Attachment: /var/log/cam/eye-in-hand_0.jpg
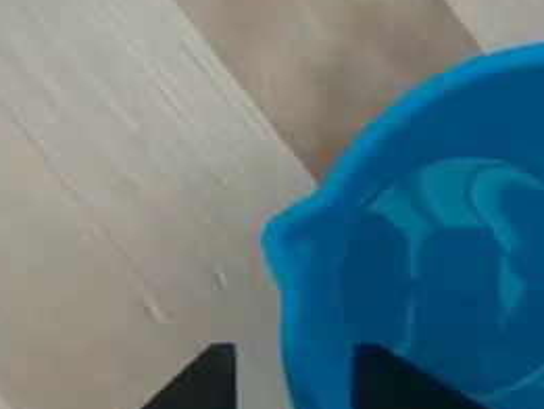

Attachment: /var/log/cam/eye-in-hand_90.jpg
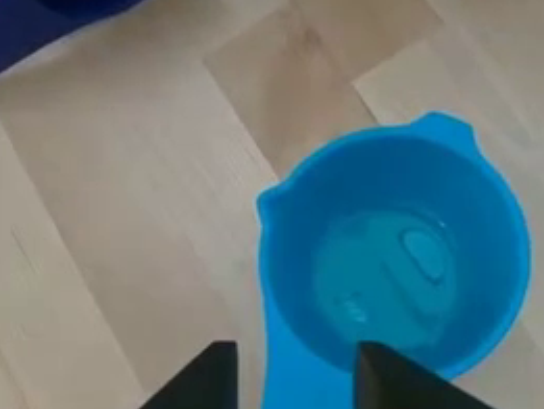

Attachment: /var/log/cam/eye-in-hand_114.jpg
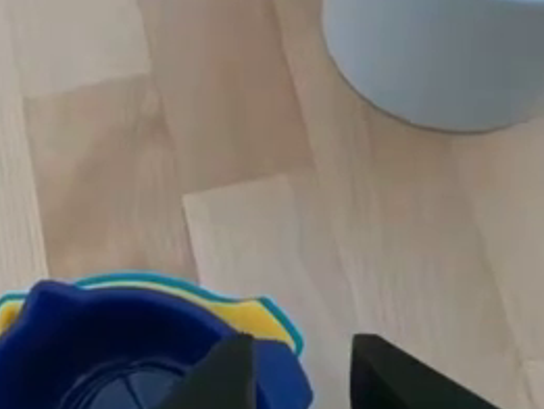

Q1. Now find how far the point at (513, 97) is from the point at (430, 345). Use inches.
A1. 3.3 inches.

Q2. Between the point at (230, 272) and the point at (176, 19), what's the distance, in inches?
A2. 3.9 inches.

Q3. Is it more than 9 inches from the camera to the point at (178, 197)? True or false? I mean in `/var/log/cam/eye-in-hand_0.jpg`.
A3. False.

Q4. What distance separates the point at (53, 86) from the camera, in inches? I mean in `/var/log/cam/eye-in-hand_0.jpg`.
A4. 6.3 inches.

